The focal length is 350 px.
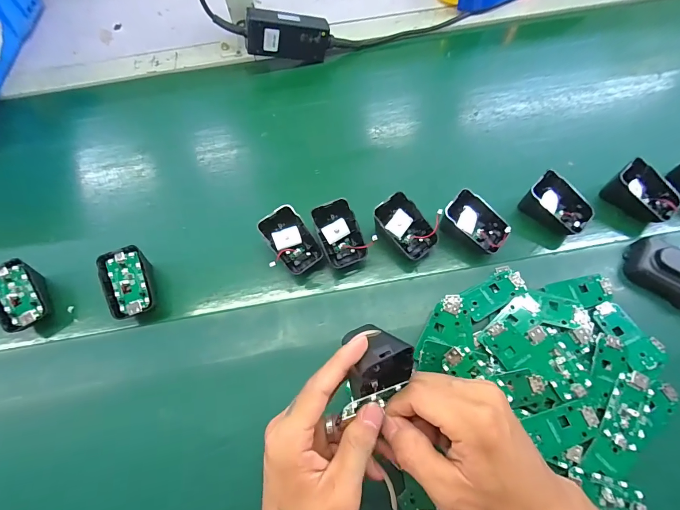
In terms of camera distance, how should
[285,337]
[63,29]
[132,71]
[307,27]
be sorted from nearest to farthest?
[285,337] → [307,27] → [132,71] → [63,29]

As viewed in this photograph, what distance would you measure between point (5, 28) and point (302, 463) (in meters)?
0.807

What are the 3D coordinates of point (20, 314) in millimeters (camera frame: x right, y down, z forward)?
(-327, 61, 361)

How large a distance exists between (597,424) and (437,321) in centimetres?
15.1

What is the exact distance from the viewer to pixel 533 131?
1.551 ft

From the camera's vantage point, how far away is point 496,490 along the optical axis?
0.197m

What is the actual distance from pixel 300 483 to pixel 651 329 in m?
0.361

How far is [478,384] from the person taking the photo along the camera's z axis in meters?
0.229

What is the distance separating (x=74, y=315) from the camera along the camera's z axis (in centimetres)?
38.1

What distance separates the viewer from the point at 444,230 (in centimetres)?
40.4

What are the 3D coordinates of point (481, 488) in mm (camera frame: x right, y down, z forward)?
(80, 132, 199)

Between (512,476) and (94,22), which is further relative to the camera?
(94,22)

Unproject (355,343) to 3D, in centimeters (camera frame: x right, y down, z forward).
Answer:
(1.0, 5.7, 22.8)

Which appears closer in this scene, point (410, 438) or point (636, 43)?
point (410, 438)

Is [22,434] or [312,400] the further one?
[22,434]

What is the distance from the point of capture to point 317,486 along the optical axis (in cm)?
20.7

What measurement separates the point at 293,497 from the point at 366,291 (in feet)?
0.638

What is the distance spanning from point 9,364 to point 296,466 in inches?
13.30

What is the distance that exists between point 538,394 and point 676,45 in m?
0.764

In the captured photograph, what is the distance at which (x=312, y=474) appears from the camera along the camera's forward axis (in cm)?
21.1

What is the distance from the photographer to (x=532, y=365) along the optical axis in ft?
1.027

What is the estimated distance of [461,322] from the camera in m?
0.334

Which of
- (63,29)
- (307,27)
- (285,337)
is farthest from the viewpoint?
(63,29)
